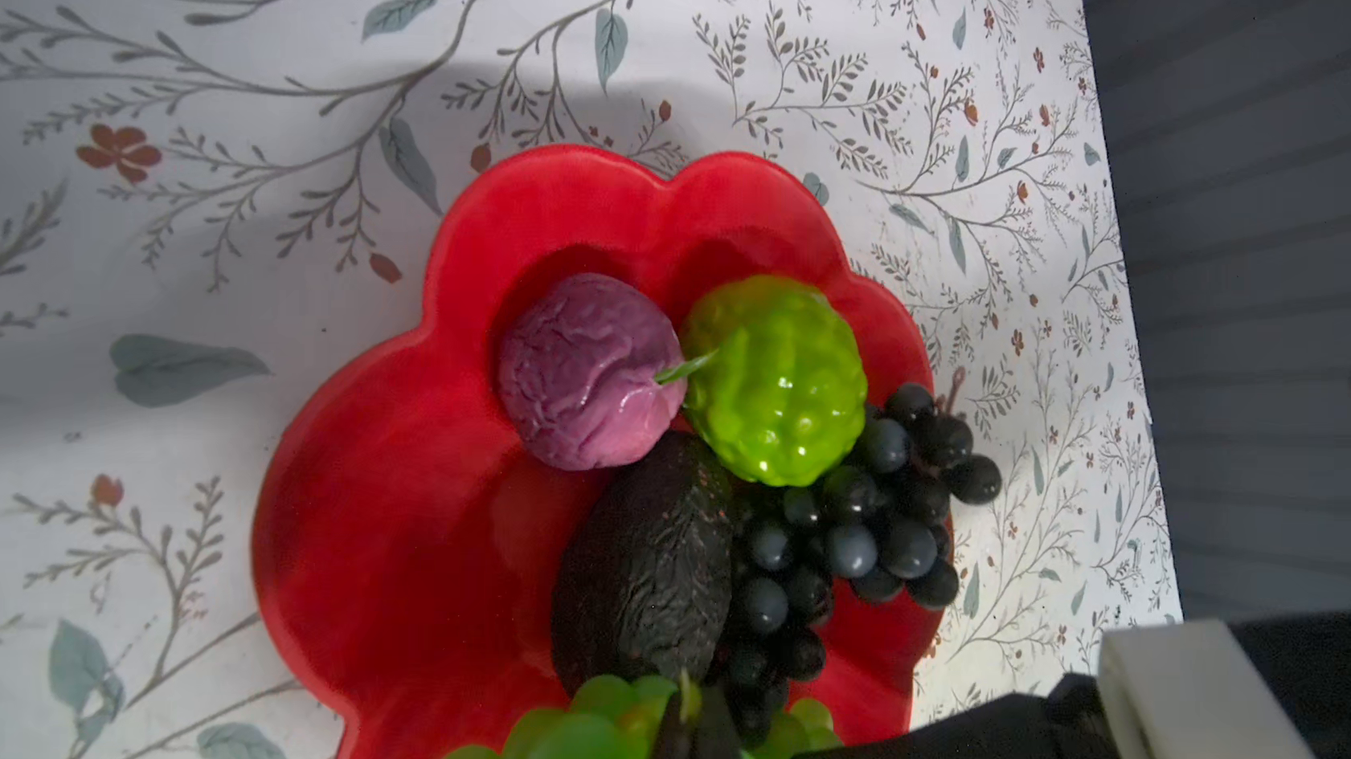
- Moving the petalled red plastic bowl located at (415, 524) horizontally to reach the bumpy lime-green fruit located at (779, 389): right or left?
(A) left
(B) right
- B
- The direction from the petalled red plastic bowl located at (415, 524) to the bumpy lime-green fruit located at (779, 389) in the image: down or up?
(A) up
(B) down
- A
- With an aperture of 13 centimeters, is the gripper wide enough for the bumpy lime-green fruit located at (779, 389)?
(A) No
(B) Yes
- B
